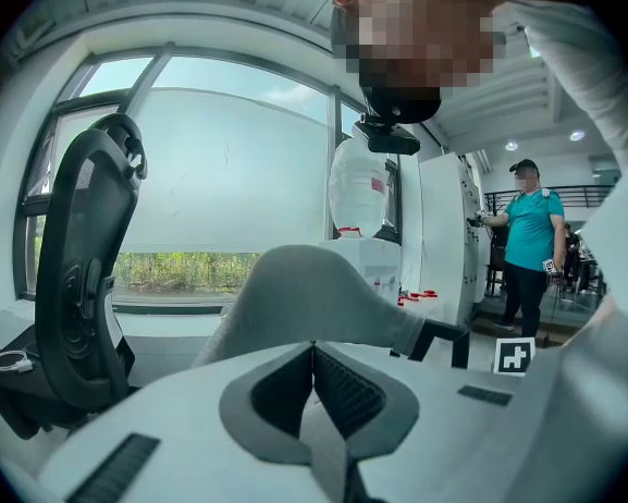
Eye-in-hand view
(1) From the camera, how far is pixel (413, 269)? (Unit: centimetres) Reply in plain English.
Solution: Pixel (413, 269) lies at roughly 158.3 centimetres from the camera.
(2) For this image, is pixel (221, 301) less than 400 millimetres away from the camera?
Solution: No
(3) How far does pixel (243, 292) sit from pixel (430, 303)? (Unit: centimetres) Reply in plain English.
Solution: Between pixel (430, 303) and pixel (243, 292), the distance is 149.5 centimetres.
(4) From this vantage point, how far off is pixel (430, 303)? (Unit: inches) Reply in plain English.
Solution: Measured from the camera, pixel (430, 303) is 47.3 inches away.
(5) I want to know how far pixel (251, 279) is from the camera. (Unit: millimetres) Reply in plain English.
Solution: From where the picture was taken, pixel (251, 279) is about 322 millimetres away.
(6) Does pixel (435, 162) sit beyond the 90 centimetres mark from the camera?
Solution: Yes
